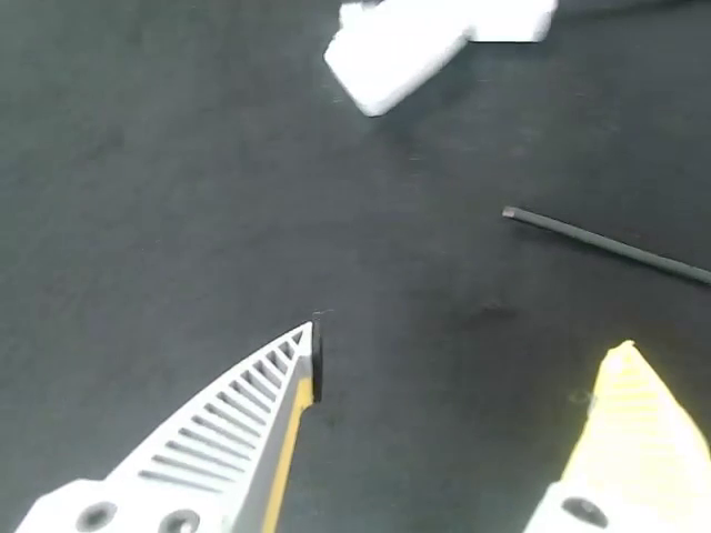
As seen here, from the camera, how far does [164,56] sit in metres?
0.233

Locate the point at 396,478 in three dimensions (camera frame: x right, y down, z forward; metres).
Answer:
(0.019, 0.079, 0.183)

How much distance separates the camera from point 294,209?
0.689 ft

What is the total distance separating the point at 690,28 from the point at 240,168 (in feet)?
0.662

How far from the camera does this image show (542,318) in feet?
0.630

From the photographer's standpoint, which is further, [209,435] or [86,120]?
[86,120]

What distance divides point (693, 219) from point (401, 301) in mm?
117

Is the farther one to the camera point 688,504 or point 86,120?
point 86,120

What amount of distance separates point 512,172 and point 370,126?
6.2 cm

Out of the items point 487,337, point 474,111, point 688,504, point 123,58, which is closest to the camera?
point 688,504

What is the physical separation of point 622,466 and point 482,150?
14.8cm

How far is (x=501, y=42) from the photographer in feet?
0.722

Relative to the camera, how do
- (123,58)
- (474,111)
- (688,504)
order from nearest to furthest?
(688,504), (474,111), (123,58)

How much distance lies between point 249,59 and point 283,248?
90mm

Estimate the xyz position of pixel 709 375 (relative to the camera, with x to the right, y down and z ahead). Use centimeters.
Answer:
(13.2, 4.2, 18.3)

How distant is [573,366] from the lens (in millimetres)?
187

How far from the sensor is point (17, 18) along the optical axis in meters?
0.245

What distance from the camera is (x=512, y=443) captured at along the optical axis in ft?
0.600

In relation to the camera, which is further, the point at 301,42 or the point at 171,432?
the point at 301,42

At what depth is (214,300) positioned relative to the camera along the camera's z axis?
0.204 metres

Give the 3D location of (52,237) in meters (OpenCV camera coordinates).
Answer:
(-0.124, -0.010, 0.216)

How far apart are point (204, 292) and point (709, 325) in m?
0.192

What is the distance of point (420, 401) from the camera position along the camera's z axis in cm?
18.9
